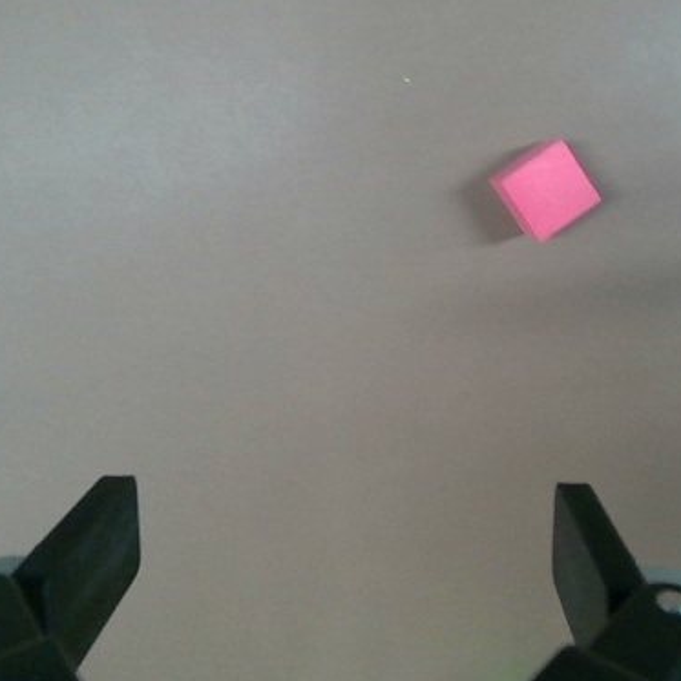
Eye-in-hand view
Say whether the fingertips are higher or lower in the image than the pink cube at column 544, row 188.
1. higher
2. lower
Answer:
2
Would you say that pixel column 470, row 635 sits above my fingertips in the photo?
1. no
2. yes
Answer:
1
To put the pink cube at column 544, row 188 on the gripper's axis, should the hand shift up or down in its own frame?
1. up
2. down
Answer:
1
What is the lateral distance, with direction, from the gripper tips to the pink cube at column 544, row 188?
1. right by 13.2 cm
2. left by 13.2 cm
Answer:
1
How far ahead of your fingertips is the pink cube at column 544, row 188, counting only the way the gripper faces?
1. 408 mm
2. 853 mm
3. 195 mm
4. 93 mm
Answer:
1
